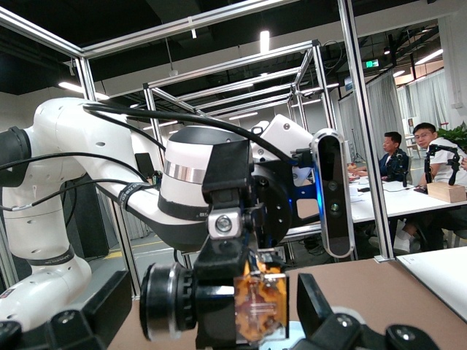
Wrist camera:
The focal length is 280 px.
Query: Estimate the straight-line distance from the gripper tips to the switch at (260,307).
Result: 3.0 centimeters
